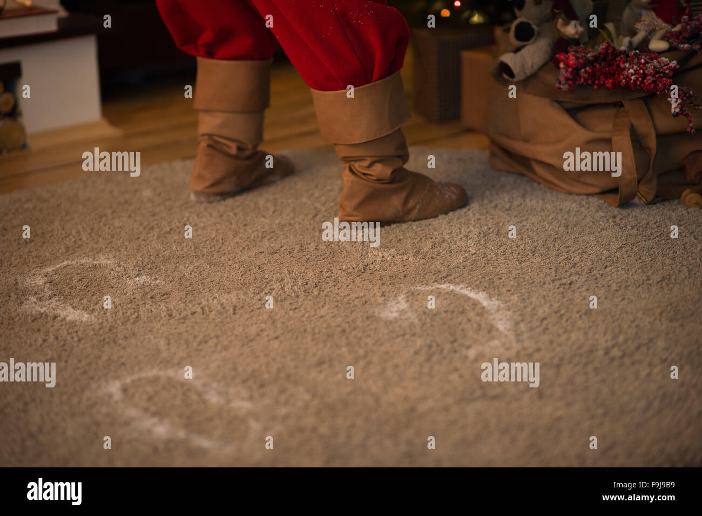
Tell me which is bigger: the tan boot seen at <379, 156> or the cardboard gift box seen at <443, 67>. tan boot
How long is the boot cuff seen at <362, 111> please in m? Number only. 0.20
Camera-to-boot cuff seen at <362, 111> range in m? Number only. 2.23
Distance from camera: which is greater, the sack handle strap seen at <627, 151> or the cardboard gift box seen at <443, 67>? cardboard gift box
What distance is the tan boot seen at <379, 156> from the camera at in m? Number only. 2.28
Judging from the image, how far is the sack handle strap seen at <627, 151> from the cardboard gift box seen at <443, 67> in m? Number only. 0.91
